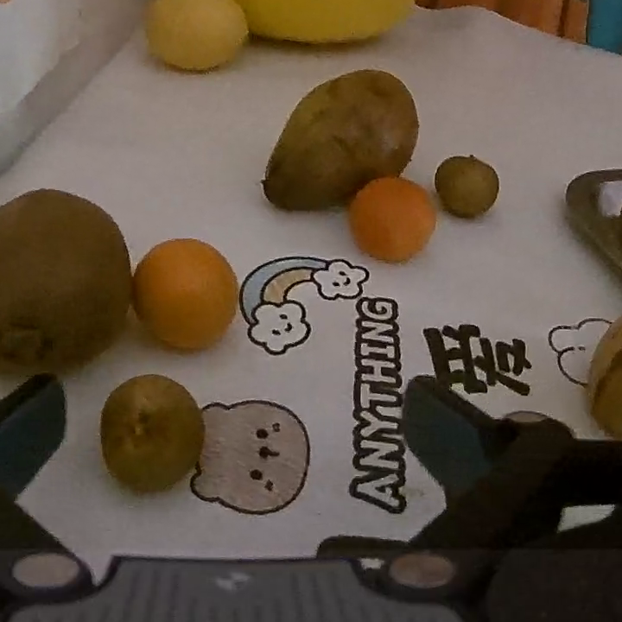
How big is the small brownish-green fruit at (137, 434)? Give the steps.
Physical size ≈ 2.7 cm
Opposite edges: (100, 439), (204, 427)
Apparent size = √((204 - 100)² + (439 - 427)²) = 105 px
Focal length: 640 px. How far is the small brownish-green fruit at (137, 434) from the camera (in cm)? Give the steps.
Distance = focal length × physical size / apparent size = 640 × 2.7 / 105 = 16.5 cm
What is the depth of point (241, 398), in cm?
18.8
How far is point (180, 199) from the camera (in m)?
0.273
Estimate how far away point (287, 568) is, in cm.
6.0
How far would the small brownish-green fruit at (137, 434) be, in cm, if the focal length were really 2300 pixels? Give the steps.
Distance = focal length × physical size / apparent size = 2300 × 2.7 / 105 = 59.1 cm
